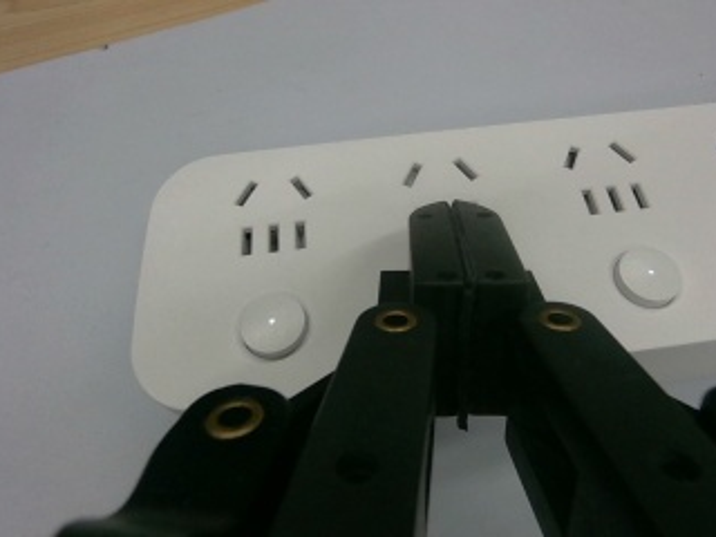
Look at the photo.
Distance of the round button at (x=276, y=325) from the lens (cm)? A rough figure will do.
I'd say 10 cm.
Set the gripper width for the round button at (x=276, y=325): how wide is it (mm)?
14 mm, roughly.
